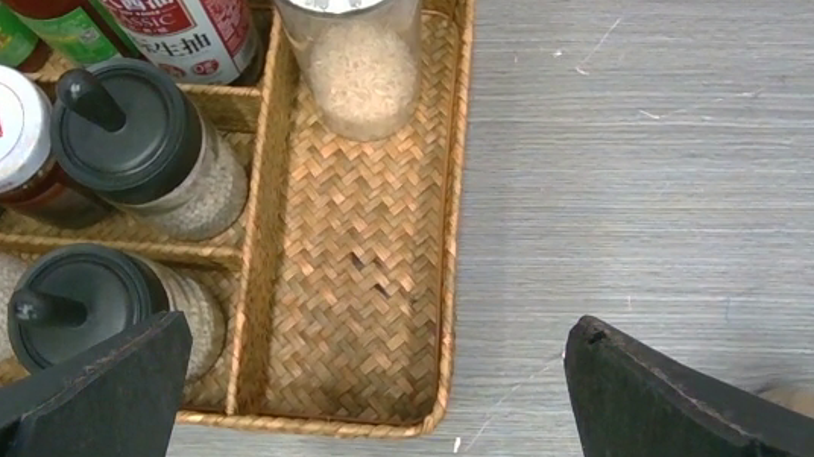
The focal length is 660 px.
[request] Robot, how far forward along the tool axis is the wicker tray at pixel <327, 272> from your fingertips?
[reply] It's 0.153 m.
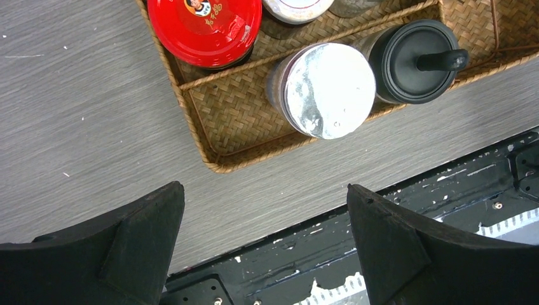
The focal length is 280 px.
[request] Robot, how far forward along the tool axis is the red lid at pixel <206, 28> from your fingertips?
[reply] It's 0.076 m.
